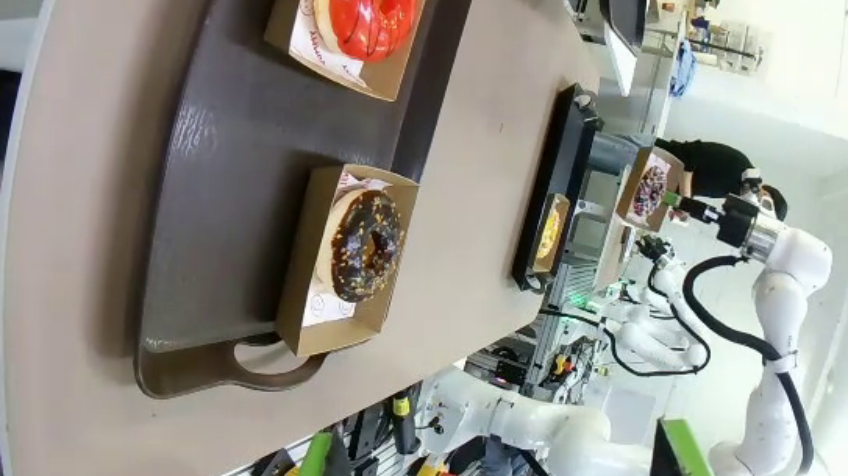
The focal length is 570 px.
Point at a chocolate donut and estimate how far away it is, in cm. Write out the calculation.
Location: (369, 233)
Edges: (347, 300), (383, 192)
Span in pixels = √((383 − 347)² + (300 − 192)²) = 114 px
Real span ≈ 9.2 cm
Distance = focal length × real span ÷ span in pixels = 570 × 9.2 ÷ 114 = 46.0 cm
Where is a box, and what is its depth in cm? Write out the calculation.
Location: (363, 325)
Edges: (324, 351), (368, 168)
Span in pixels = √((368 − 324)² + (351 − 168)²) = 188 px
Real span ≈ 15.0 cm
Distance = focal length × real span ÷ span in pixels = 570 × 15.0 ÷ 188 = 45.5 cm
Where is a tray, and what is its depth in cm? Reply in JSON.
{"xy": [258, 122], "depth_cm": 33.3}
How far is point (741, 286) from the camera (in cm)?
488.9
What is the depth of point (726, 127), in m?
4.504
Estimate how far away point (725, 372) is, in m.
3.727
